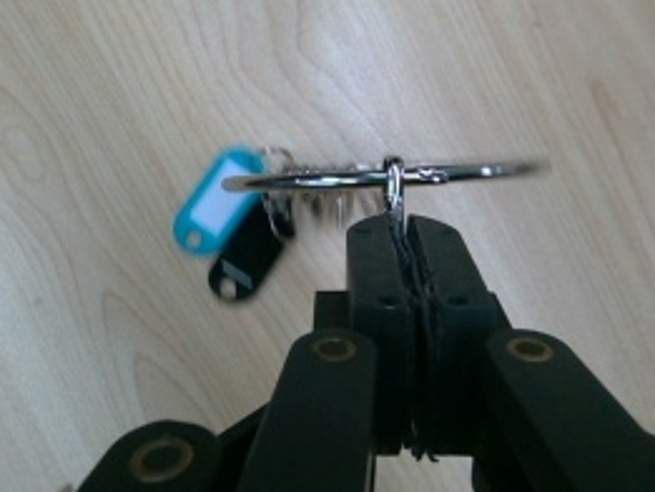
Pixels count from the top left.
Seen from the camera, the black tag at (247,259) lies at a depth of 22.3 centimeters.
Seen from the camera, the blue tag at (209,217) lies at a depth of 21.7 centimeters.
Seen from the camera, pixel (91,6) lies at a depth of 22.2 centimeters.
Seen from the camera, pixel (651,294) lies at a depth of 22.9 centimeters.
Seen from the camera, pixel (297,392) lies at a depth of 6.5 centimeters.
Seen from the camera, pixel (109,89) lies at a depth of 22.2 centimeters.
